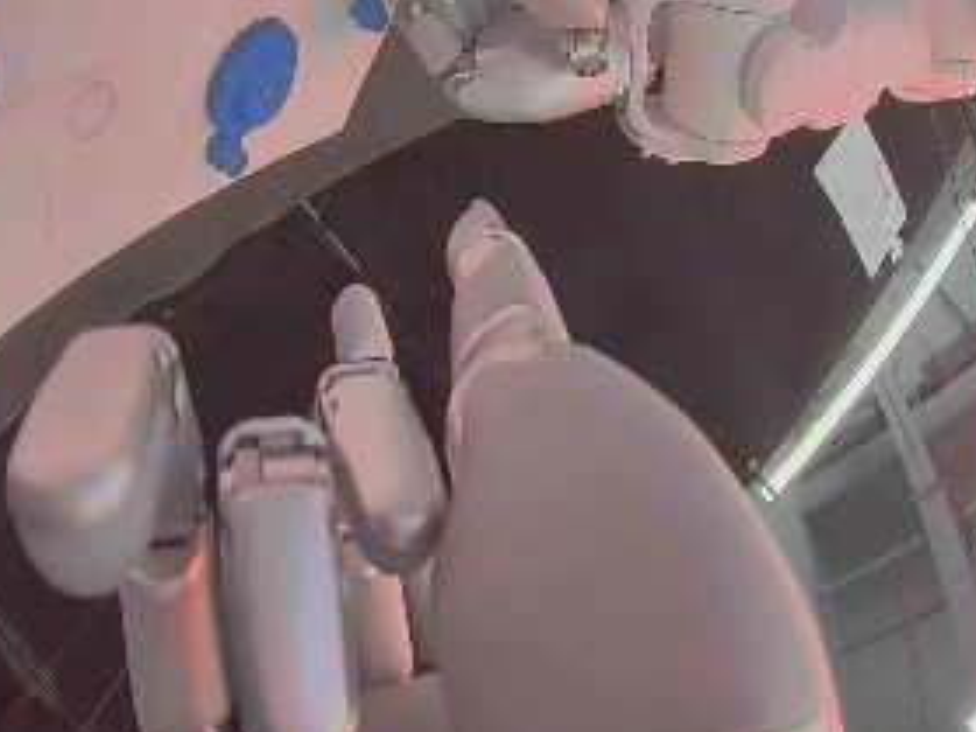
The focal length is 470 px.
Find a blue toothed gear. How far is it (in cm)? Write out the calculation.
Pixel: (250, 82)
Opposite edges: (211, 162), (281, 21)
Apparent size = sqrt((281 - 211)^2 + (162 - 21)^2) = 157 px
Actual size ≈ 7.7 cm
Distance = focal length * actual size / apparent size = 470 * 7.7 / 157 = 23.1 cm
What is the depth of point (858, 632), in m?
2.19
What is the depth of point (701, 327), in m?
1.02
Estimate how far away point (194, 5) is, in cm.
15.7
